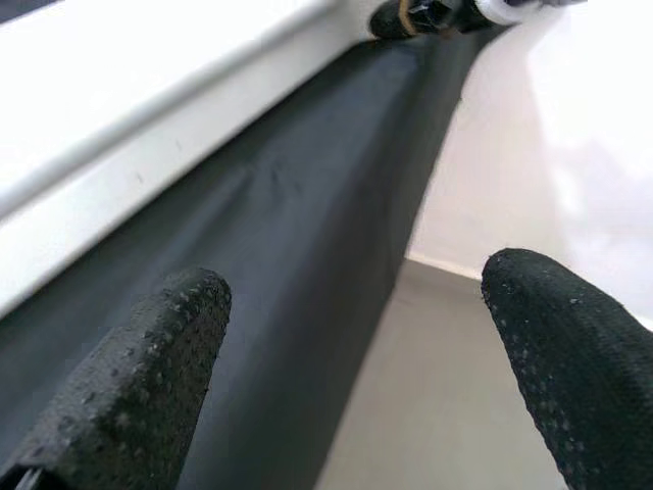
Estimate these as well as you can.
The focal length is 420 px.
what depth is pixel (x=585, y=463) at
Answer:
6.5 centimeters
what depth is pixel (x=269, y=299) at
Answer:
18.4 centimeters
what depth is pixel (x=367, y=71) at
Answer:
30.8 centimeters
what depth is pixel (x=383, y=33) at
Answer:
33.5 centimeters
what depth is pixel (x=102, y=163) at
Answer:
21.0 centimeters
